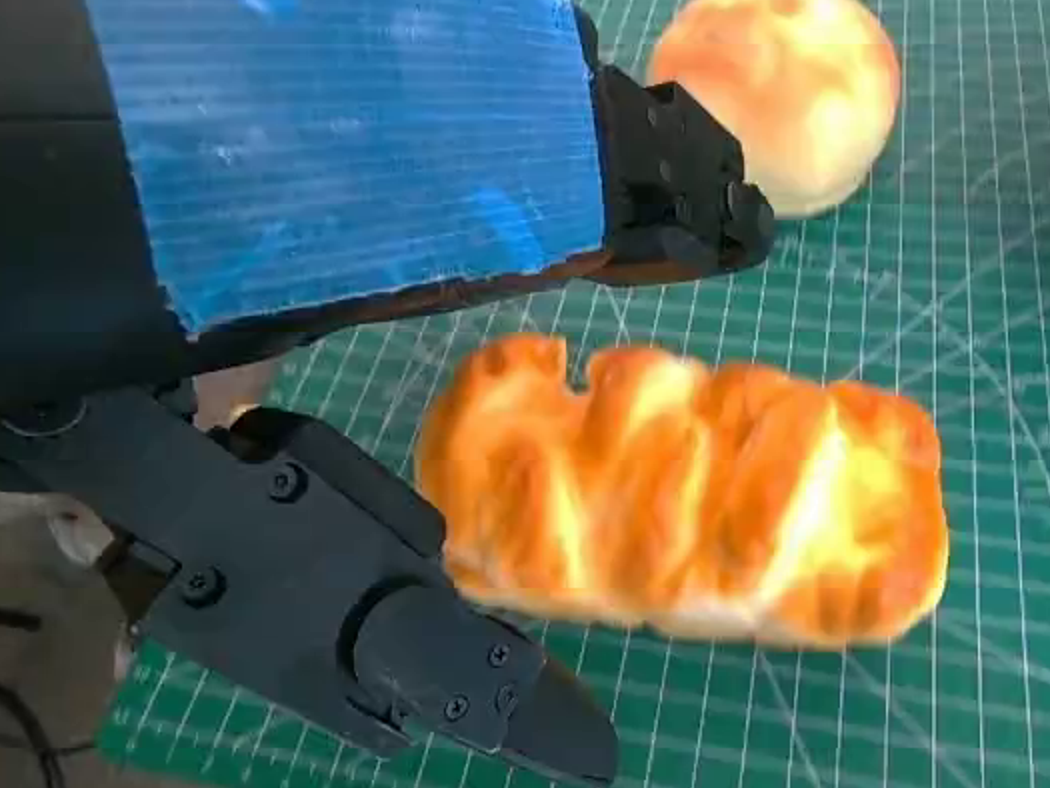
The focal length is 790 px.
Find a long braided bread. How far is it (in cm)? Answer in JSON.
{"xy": [695, 493], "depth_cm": 15.3}
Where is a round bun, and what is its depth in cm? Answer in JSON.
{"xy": [785, 85], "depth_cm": 21.6}
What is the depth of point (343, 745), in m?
0.175
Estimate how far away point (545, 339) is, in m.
0.183
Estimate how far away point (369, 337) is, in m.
0.235
